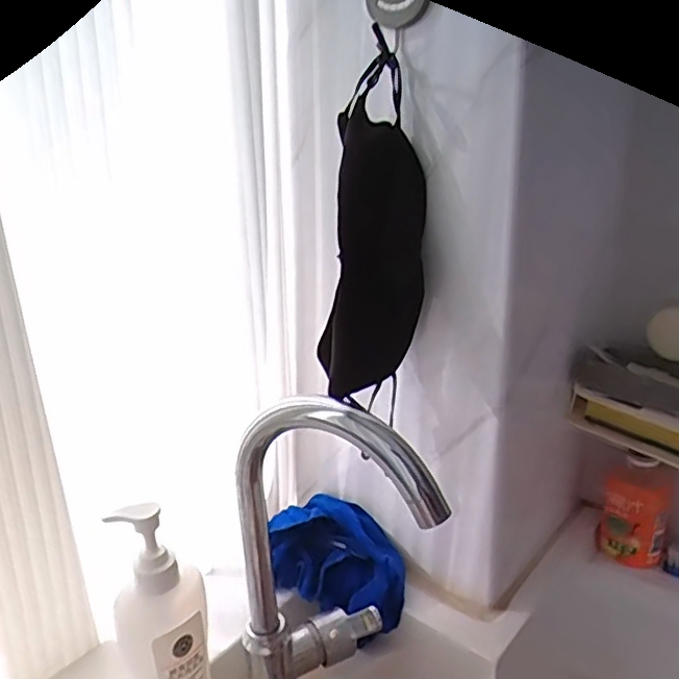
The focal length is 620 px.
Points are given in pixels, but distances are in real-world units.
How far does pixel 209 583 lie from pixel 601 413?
458 millimetres

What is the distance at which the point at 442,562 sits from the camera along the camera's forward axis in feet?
2.102

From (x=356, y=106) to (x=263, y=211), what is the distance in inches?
5.83

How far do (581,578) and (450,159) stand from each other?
0.482 m

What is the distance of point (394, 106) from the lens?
512 mm

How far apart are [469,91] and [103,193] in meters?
0.393

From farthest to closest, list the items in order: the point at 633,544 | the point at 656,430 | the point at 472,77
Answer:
1. the point at 633,544
2. the point at 656,430
3. the point at 472,77

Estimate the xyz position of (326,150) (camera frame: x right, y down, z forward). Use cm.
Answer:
(-1.2, -18.0, 59.7)

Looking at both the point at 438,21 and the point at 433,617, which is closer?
the point at 438,21

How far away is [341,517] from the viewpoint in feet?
2.191

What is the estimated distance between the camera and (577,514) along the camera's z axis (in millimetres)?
752

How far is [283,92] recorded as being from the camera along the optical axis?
0.595 metres

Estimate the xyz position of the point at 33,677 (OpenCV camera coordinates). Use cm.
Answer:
(-26.9, 29.8, 55.1)

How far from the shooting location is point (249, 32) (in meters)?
0.531

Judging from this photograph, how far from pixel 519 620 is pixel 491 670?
5.3cm

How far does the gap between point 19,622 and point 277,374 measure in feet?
1.067

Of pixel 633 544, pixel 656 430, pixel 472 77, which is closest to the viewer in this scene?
pixel 472 77

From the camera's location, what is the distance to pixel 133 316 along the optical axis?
688 mm

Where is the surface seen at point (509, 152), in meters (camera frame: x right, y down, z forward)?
(0.130, -0.143, 0.478)

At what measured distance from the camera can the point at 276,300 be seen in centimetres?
65.6

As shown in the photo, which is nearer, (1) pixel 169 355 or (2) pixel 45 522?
(2) pixel 45 522

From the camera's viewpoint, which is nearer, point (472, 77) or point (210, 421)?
point (472, 77)

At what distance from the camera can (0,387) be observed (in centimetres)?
44.7
